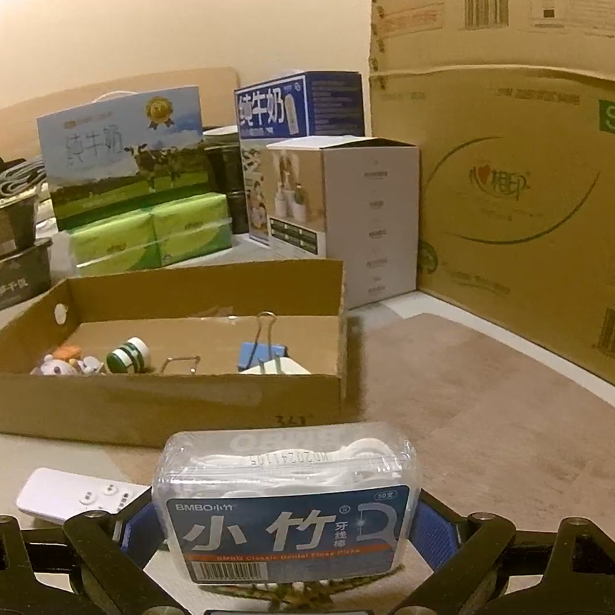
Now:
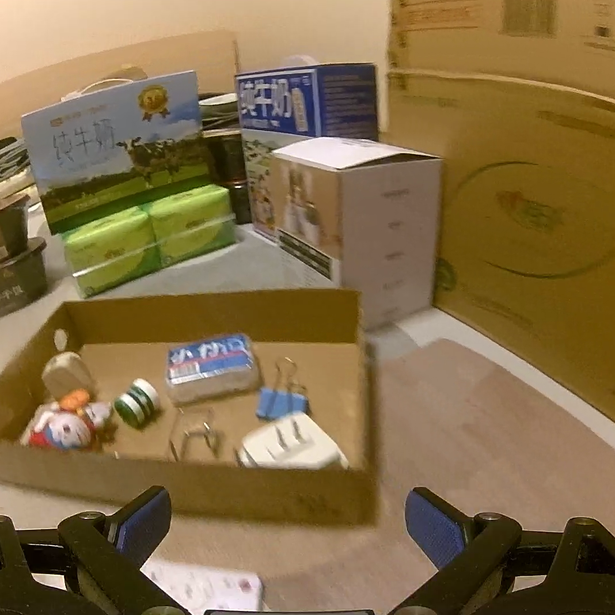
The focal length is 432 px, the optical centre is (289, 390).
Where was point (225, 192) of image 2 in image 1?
[223, 197]
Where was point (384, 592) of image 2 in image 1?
hidden
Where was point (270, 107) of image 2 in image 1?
[265, 115]
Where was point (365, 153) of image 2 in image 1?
[348, 140]
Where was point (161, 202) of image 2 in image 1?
[163, 205]
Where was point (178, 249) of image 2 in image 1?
[177, 249]
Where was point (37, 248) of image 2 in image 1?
[43, 244]
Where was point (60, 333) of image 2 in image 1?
[60, 307]
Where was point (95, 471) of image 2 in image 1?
[80, 398]
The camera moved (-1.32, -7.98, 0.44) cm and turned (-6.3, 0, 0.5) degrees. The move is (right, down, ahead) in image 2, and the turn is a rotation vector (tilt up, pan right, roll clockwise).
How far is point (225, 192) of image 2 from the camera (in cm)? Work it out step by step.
In image 1: (223, 197)
Lens distortion: too large to triangulate
Depth by eye ≈ 60.1 cm
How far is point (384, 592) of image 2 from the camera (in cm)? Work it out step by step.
In image 1: hidden, so can't triangulate
Depth by eye ≈ 24.3 cm
